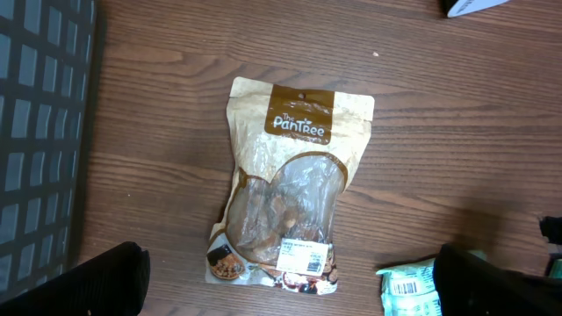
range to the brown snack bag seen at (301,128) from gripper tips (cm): 21.4
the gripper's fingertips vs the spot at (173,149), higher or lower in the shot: lower
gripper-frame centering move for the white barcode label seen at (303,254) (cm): right 2.0; down 14.6
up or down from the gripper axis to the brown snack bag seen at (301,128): down
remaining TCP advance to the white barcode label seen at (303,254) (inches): 5.9
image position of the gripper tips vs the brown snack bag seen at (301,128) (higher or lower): lower
